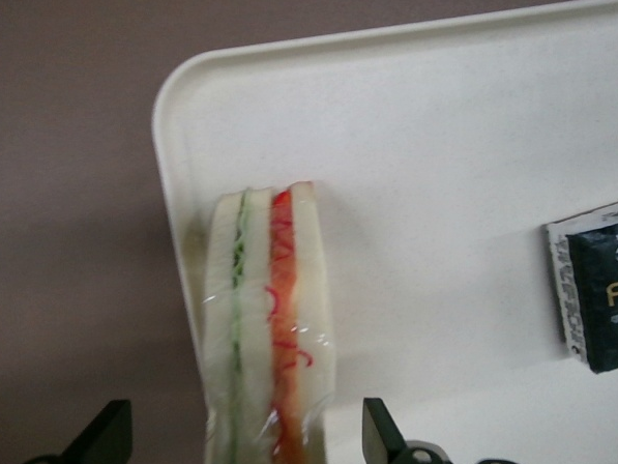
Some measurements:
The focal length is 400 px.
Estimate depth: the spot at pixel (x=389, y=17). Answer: 192 mm.
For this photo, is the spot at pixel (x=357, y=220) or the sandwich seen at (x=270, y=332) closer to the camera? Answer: That would be the sandwich seen at (x=270, y=332).
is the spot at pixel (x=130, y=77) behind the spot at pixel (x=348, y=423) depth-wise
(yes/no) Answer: No
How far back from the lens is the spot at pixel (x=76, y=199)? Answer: Roughly 204 mm from the viewpoint.
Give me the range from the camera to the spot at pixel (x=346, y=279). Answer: That's 211 mm.
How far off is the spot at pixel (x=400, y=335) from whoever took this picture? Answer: 217 mm, roughly.
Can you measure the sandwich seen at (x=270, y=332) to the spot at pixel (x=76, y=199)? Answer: It's about 131 mm.
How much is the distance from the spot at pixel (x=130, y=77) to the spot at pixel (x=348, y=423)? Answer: Just about 216 mm.
